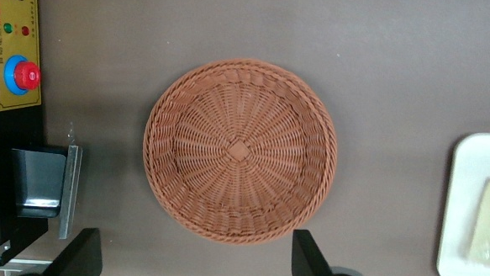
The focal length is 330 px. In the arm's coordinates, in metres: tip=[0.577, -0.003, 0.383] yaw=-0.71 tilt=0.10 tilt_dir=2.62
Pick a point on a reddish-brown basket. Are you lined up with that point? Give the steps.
Reddish-brown basket: at (240, 151)
Where the gripper would land: (237, 120)
Error right in the image ≈ 0.006 m
Error up in the image ≈ -0.052 m
Image right, in the arm's axes = (cos(yaw), sin(yaw)) = (cos(-0.71), sin(-0.71)) = (0.758, -0.652)
Image up, in the arm's axes = (-sin(yaw), cos(yaw)) = (0.652, 0.758)
Move = error right * image right + error up * image up = 0.006 * (0.758, -0.652) + (-0.052) * (0.652, 0.758) = (-0.029, -0.043) m
Target = tip + move = (0.577, -0.003) + (-0.029, -0.043) = (0.548, -0.046) m
Length of the move = sqrt((-0.029)^2 + (-0.043)^2) = 0.052 m
Lined up (within 0.02 m)? 0.052 >= 0.02, so no
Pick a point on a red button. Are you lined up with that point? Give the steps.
Red button: at (28, 76)
Where the gripper would land: (237, 120)
Error right in the image ≈ -0.302 m
Error up in the image ≈ 0.075 m
Image right, in the arm's axes = (cos(yaw), sin(yaw)) = (cos(-0.71), sin(-0.71)) = (0.758, -0.652)
Image up, in the arm's axes = (-sin(yaw), cos(yaw)) = (0.652, 0.758)
Move = error right * image right + error up * image up = -0.302 * (0.758, -0.652) + 0.075 * (0.652, 0.758) = (-0.180, 0.254) m
Target = tip + move = (0.577, -0.003) + (-0.180, 0.254) = (0.397, 0.251) m
Length of the move = sqrt((-0.180)^2 + 0.254^2) = 0.311 m
Lined up (within 0.02 m)? 0.311 >= 0.02, so no
